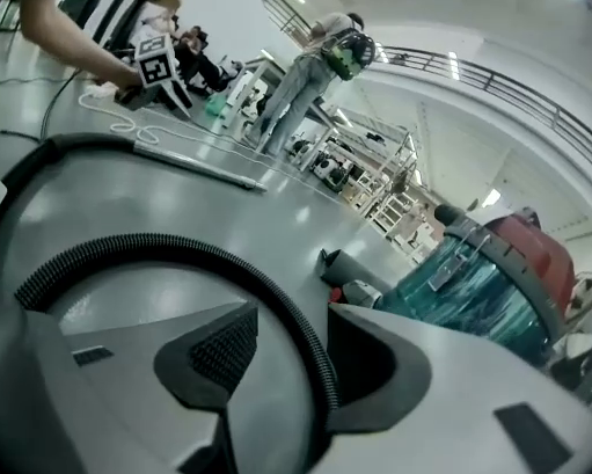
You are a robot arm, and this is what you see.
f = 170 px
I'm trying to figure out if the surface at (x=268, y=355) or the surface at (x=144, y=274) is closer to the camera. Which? surface at (x=144, y=274)
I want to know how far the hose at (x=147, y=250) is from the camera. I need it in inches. 8.3
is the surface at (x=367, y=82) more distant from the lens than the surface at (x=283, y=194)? Yep.
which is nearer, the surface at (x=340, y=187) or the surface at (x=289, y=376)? surface at (x=289, y=376)
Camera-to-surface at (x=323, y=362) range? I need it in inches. 9.5
